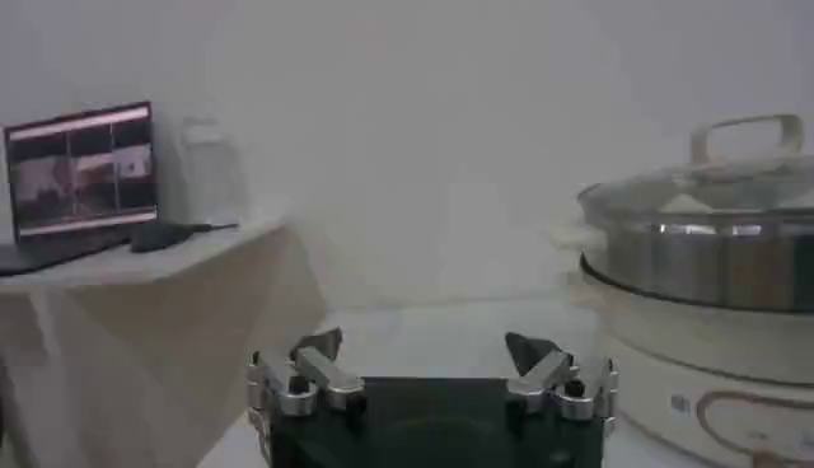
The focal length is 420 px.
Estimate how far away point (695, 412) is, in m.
0.347
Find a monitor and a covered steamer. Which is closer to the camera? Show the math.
Monitor: at (82, 172), depth ≈ 86.2 cm
Covered steamer: at (712, 256), depth ≈ 29.9 cm
Depths: 29.9 < 86.2
Closer to the camera: covered steamer
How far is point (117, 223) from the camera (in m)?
0.844
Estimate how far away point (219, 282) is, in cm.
90.7
